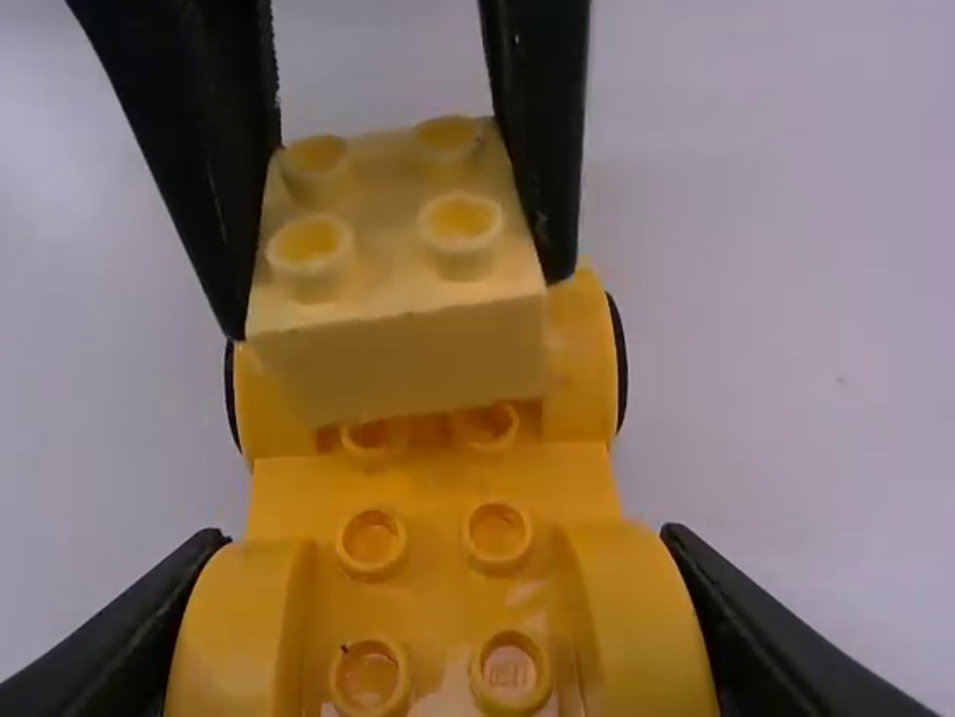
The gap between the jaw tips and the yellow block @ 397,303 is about 1.7 inches.
